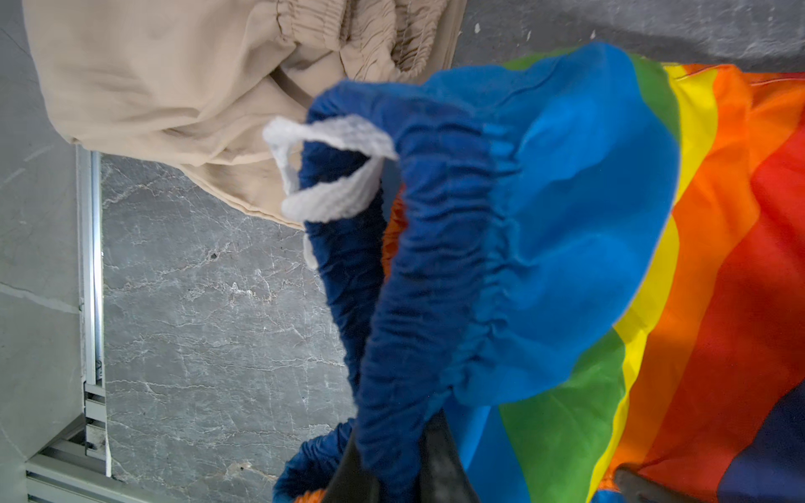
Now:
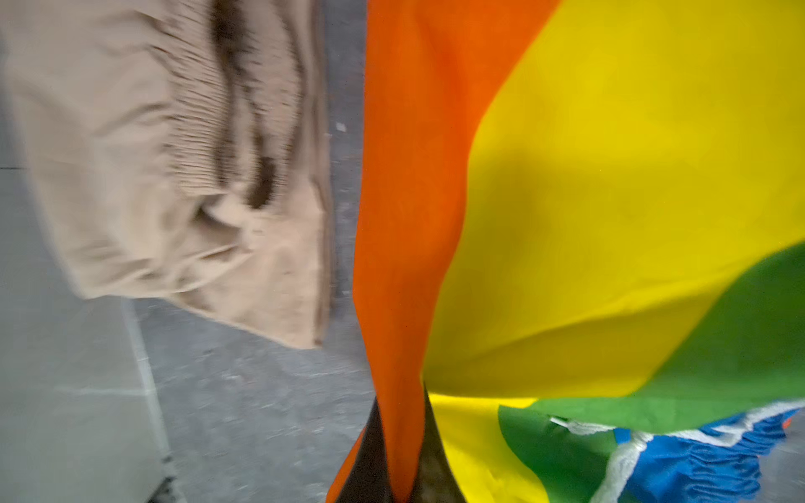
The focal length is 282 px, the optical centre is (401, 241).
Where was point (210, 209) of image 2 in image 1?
[296, 70]
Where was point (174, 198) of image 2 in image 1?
[271, 33]
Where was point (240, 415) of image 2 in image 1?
[237, 340]
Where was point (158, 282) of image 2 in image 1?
[192, 142]
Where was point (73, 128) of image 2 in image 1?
out of view
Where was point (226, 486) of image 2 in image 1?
[188, 427]
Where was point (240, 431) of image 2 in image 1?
[232, 359]
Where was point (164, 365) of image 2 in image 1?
[136, 266]
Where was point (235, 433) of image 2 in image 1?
[223, 361]
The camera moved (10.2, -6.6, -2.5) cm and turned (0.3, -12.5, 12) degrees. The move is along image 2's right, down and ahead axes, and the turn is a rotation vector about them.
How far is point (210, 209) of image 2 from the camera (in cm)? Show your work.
Match in image 1: (296, 70)
Lens distortion: small, but non-square pixels can throw off triangulation
Estimated depth ≈ 21.8 cm
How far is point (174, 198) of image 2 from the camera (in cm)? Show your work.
Match in image 1: (271, 33)
Lens distortion: small, but non-square pixels can throw off triangulation
Estimated depth ≈ 19.8 cm
